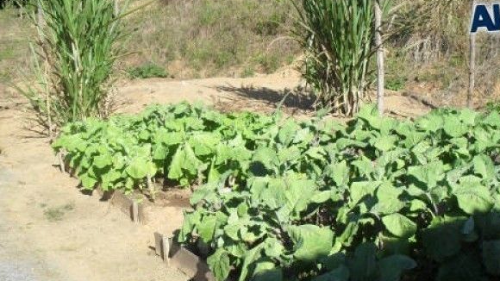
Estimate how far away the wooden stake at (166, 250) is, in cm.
543.0
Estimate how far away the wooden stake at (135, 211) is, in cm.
642.6
